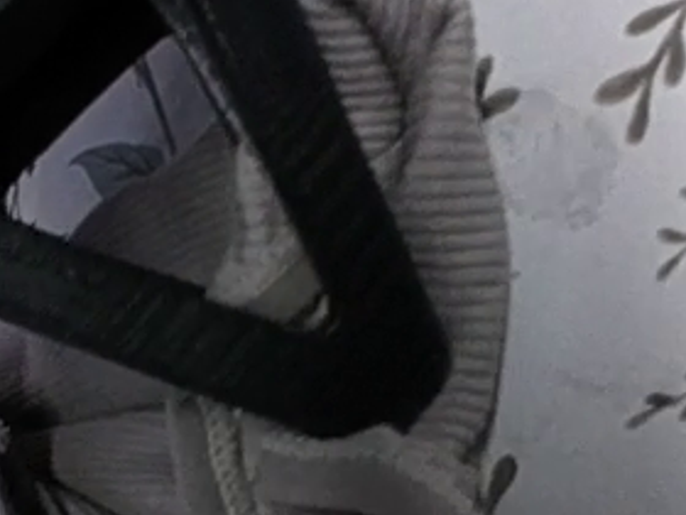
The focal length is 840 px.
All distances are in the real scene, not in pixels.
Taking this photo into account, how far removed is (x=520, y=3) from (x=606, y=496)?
0.06 meters

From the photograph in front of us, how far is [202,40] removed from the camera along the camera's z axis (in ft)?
0.28

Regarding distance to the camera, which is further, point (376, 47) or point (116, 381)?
point (116, 381)

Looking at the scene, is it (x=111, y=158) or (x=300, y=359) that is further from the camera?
(x=111, y=158)

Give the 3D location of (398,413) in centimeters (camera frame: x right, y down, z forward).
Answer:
(0.6, 1.8, 9.3)

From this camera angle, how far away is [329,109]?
8.7cm

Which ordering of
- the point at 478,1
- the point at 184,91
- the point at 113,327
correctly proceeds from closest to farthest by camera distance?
1. the point at 113,327
2. the point at 478,1
3. the point at 184,91

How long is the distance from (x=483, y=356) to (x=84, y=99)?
0.06 meters

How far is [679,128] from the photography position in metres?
0.09

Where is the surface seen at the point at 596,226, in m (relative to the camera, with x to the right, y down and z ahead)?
(0.030, -0.004, 0.094)

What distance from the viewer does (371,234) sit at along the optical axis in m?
0.09

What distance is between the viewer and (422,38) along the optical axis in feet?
0.30

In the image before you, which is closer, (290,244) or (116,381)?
(290,244)

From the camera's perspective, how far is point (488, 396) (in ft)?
0.33

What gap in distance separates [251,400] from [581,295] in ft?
0.13

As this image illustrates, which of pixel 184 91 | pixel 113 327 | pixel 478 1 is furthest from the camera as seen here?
pixel 184 91

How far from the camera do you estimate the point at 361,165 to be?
89 mm

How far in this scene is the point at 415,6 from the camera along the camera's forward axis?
0.299ft

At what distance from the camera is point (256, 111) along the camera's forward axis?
0.08 meters

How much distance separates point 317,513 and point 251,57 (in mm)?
53

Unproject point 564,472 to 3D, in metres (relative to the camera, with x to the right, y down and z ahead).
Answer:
(0.026, 0.025, 0.094)

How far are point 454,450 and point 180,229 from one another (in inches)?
1.94
